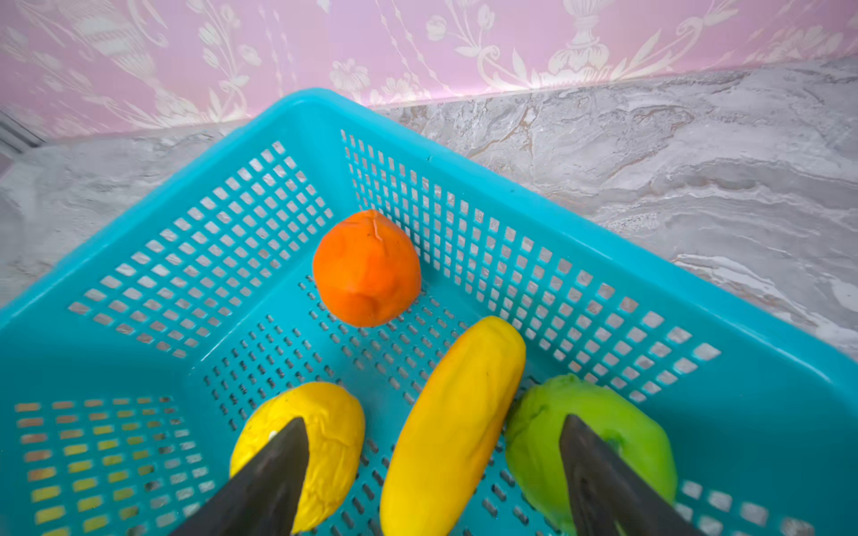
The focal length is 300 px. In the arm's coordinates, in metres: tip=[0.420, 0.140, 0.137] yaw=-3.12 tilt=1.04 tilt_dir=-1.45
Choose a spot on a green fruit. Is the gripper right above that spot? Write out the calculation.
Green fruit: pixel (604, 403)
Going straight down, the gripper lands at: (451, 445)
Offset right in the image ≈ 0.072 m
Offset up in the image ≈ 0.013 m
Image right, in the arm's axes = (cos(yaw), sin(yaw)) = (cos(-3.12), sin(-3.12)) = (-1.000, -0.022)
Image up, in the arm's axes = (-sin(yaw), cos(yaw)) = (0.022, -1.000)
Move = offset right · image right + offset up · image up = 0.072 · (-1.000, -0.022) + 0.013 · (0.022, -1.000) = (-0.072, -0.015) m
Goal = tip + move = (0.420, 0.140) + (-0.072, -0.015) = (0.348, 0.125) m
Length of the move = √((-0.072)² + (-0.015)²) = 0.074 m
Lined up (within 0.02 m)? 0.074 ≥ 0.02, so no
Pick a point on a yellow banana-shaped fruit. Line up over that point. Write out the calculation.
Yellow banana-shaped fruit: pixel (452, 371)
Going straight down, the gripper lands at: (451, 445)
Offset right in the image ≈ 0.002 m
Offset up in the image ≈ 0.035 m
Image right, in the arm's axes = (cos(yaw), sin(yaw)) = (cos(-3.12), sin(-3.12)) = (-1.000, -0.022)
Image up, in the arm's axes = (-sin(yaw), cos(yaw)) = (0.022, -1.000)
Move = offset right · image right + offset up · image up = 0.002 · (-1.000, -0.022) + 0.035 · (0.022, -1.000) = (-0.001, -0.035) m
Goal = tip + move = (0.420, 0.140) + (-0.001, -0.035) = (0.419, 0.105) m
Length of the move = √((-0.001)² + (-0.035)²) = 0.035 m
Already lined up (within 0.02 m)? 0.035 ≥ 0.02, so no
